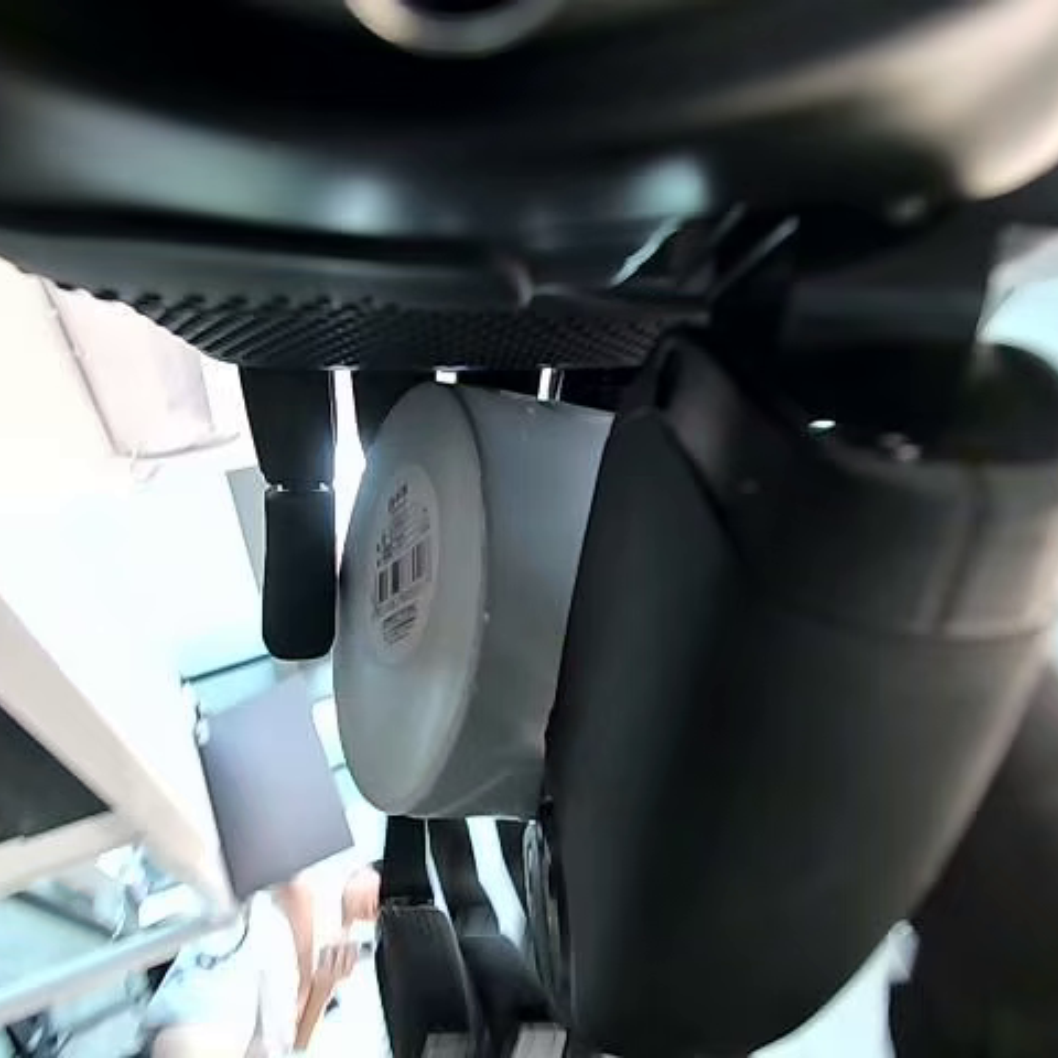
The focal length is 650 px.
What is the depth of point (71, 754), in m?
0.465
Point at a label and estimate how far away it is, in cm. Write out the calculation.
Position in the image: (404, 552)
Opposite edges: (397, 660), (413, 465)
Apparent size = √((413 - 397)² + (660 - 465)²) = 196 px
Physical size ≈ 2.9 cm
Distance from the camera = focal length × physical size / apparent size = 650 × 2.9 / 196 = 9.6 cm
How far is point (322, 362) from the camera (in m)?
0.093
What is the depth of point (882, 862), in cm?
5.0
